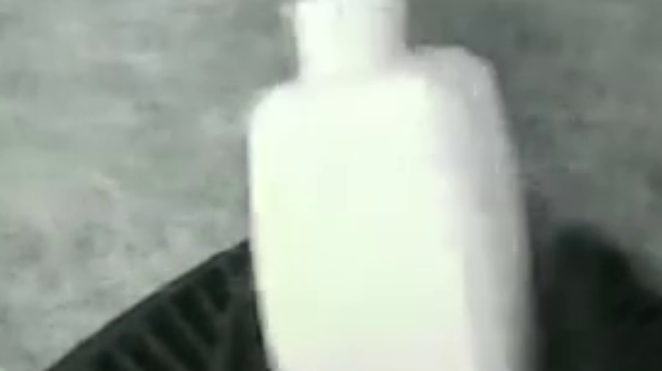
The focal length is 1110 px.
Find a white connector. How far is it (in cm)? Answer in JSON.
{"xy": [392, 255], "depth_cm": 11.1}
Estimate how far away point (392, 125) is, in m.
0.111
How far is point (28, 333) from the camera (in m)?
0.155
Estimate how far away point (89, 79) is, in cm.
14.5
